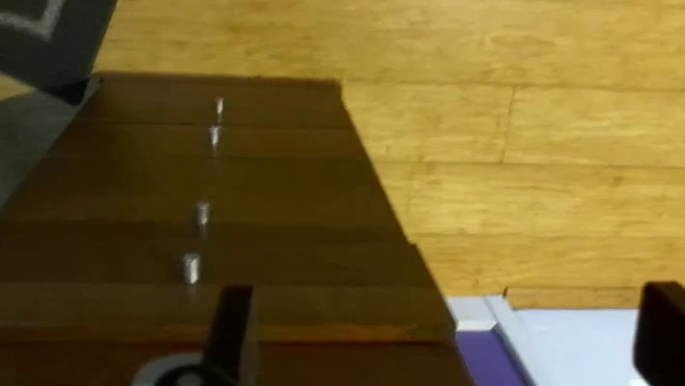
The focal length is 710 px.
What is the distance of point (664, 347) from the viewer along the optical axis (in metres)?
0.150

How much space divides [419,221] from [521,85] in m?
0.292

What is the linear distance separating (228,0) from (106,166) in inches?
20.23

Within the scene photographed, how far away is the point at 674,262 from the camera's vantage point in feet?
4.542

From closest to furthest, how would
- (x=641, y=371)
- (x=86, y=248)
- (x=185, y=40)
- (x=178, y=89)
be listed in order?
(x=641, y=371) < (x=86, y=248) < (x=178, y=89) < (x=185, y=40)

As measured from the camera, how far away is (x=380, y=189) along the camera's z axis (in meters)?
0.707

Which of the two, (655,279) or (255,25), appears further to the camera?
(655,279)

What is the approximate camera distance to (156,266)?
0.511 metres

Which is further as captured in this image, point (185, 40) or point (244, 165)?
point (185, 40)

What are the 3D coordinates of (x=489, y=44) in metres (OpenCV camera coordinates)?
(0.245, -0.247, 1.213)

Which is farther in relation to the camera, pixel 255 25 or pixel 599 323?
pixel 599 323

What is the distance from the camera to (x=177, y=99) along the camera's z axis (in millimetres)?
1001

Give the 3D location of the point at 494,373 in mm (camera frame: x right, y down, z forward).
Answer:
(251, 300, 1174)

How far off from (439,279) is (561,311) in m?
0.261

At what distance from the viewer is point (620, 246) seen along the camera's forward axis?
1355 mm

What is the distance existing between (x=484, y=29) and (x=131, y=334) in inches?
36.47

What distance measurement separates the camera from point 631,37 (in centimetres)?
123.8

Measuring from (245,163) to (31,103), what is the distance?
0.568m

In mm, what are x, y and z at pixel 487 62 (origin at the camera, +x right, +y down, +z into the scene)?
(243, -219, 1221)

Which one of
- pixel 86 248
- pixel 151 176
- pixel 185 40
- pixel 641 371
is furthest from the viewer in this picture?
pixel 185 40

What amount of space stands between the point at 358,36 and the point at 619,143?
50.7cm

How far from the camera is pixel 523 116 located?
125.5 centimetres

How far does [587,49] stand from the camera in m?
1.236
